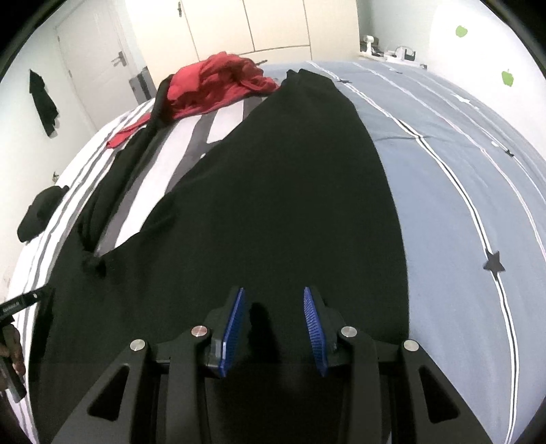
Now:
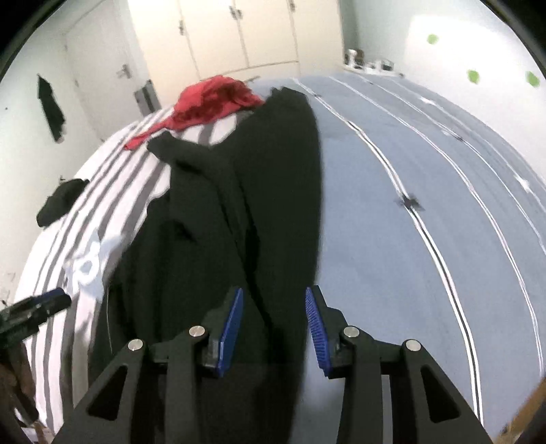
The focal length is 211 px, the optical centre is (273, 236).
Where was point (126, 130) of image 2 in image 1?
[116, 122]
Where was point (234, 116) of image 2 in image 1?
[242, 103]
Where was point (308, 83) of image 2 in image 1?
[329, 67]
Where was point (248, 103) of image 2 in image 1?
[259, 87]
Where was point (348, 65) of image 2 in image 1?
[366, 52]
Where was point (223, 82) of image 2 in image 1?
[226, 60]
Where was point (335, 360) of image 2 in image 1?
on the gripper
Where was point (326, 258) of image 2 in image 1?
hidden
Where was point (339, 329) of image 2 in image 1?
on the gripper
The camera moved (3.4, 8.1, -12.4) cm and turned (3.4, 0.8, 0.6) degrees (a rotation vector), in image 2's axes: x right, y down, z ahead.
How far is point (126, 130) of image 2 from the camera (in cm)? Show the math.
Same point in image 1: (116, 122)
Lens distortion: too large to triangulate
Depth ≈ 82.2 cm
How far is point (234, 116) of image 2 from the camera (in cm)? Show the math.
Same point in image 1: (242, 103)
Lens distortion: too large to triangulate
Depth ≈ 53.2 cm
